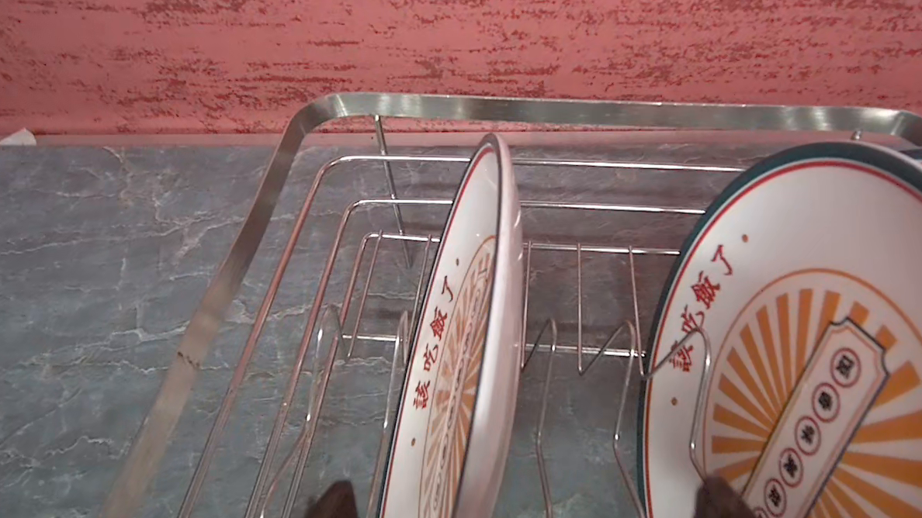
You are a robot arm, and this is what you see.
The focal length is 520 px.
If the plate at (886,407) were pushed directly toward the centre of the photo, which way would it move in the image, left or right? left
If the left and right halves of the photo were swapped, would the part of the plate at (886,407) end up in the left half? yes
